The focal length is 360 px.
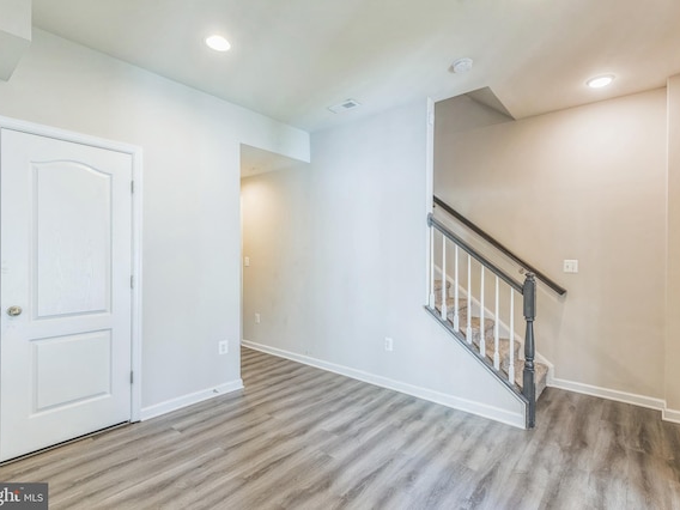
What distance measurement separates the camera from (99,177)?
257 centimetres

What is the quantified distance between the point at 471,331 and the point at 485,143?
2096 mm

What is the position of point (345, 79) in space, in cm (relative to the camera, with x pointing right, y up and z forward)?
(5, 140, 285)

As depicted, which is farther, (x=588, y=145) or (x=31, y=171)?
(x=588, y=145)

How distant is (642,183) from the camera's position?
2954mm

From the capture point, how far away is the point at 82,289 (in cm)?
251

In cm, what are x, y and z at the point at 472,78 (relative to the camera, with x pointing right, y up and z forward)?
(104, 139, 278)

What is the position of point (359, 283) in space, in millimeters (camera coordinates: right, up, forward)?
(208, -291, 3680)

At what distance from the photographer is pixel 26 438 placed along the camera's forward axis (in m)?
2.27

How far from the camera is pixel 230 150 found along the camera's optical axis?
3360 millimetres

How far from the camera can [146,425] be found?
269 cm

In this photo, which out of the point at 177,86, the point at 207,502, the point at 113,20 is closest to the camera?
the point at 207,502

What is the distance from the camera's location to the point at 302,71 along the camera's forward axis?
2.73 m

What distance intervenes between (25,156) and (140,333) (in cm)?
138

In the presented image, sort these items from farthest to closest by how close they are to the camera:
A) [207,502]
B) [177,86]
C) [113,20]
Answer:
[177,86], [113,20], [207,502]

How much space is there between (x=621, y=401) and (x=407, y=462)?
2.21m

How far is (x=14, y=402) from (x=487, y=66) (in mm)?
3857

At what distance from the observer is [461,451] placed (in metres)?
2.30

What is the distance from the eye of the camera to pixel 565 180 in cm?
332

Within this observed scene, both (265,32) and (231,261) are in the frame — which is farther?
(231,261)

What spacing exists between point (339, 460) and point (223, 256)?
6.56 ft

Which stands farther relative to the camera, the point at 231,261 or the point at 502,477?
the point at 231,261

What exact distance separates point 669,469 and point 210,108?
4.18 meters
